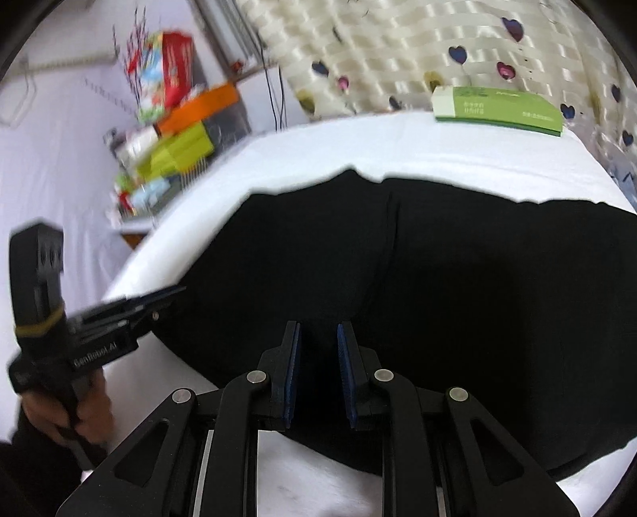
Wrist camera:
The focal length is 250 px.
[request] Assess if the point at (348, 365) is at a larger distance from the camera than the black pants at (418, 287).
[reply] No
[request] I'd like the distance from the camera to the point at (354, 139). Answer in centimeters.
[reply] 36.6cm
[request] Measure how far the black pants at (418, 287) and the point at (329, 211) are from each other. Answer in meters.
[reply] 0.106m
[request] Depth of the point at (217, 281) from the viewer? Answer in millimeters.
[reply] 198mm
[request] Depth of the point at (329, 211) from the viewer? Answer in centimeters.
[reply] 21.1cm
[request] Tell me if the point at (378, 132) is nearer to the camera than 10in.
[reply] No
